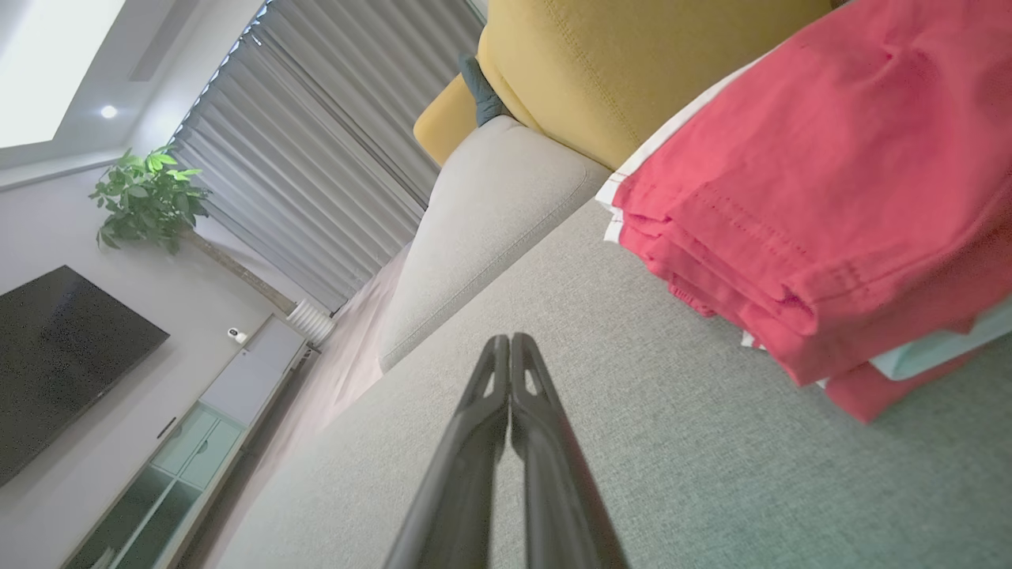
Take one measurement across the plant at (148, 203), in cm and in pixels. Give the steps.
True size ≈ 65.3 cm
Edge pixels: (145, 239), (153, 151)
Apparent size = √((153 - 145)² + (239 - 151)²) = 88 px
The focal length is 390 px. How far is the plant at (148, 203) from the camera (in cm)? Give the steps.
Distance from the camera = focal length × true size / apparent size = 390 × 65.3 / 88 = 289.4 cm
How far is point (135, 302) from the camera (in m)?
2.514
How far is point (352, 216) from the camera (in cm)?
374.5
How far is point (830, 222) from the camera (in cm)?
12.3
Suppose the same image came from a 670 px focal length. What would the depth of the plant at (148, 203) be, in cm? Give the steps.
Distance from the camera = focal length × true size / apparent size = 670 × 65.3 / 88 = 497.2 cm
